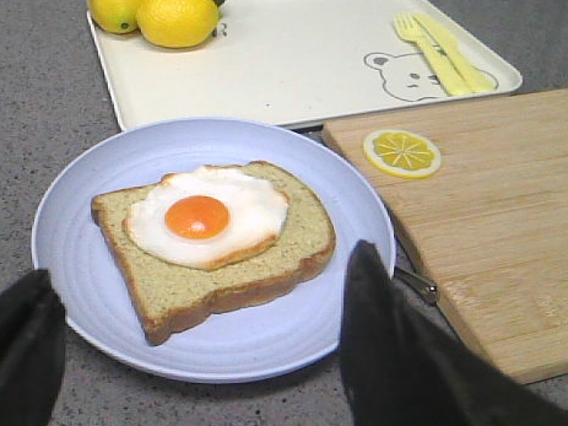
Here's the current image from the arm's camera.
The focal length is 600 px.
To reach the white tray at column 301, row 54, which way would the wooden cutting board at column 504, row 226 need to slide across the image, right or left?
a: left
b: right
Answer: a
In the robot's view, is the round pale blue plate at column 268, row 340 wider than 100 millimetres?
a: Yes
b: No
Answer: a
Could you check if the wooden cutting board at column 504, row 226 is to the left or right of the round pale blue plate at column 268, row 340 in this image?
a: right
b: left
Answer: a
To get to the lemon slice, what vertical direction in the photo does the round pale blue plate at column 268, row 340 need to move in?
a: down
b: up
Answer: b
